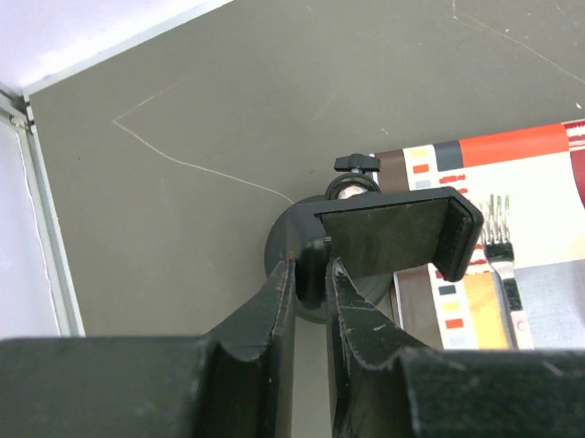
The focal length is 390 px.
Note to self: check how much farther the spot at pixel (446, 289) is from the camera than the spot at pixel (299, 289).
188mm

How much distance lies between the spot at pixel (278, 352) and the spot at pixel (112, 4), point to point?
512mm

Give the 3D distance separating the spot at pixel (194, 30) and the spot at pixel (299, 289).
425mm

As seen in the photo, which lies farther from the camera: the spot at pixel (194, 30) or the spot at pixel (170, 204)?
The spot at pixel (194, 30)

